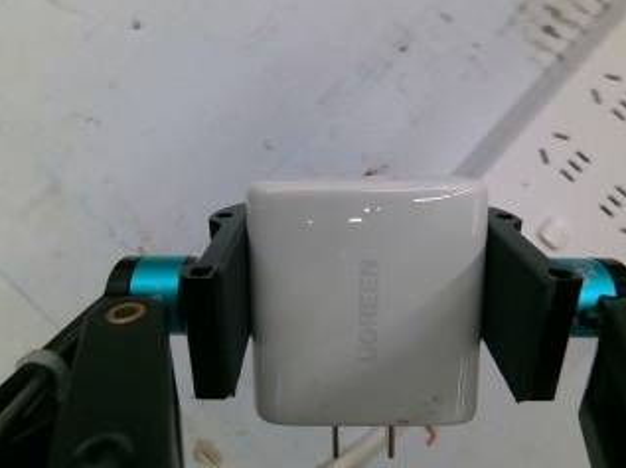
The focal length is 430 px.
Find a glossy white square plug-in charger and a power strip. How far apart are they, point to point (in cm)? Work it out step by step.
Glossy white square plug-in charger: pixel (366, 245), depth ~ 8.7 cm
Power strip: pixel (609, 166), depth ~ 20.7 cm
Gap in the image plane ~ 13.5 cm
Depth gap = 20.7 - 8.7 = 12.0 cm
Distance = sqrt(gap in the image plane**2 + depth gap**2) = sqrt(13.5**2 + 12.0**2) = 18.1 cm
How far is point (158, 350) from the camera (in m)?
0.063
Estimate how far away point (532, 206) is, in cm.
20.3
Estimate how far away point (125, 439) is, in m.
0.048
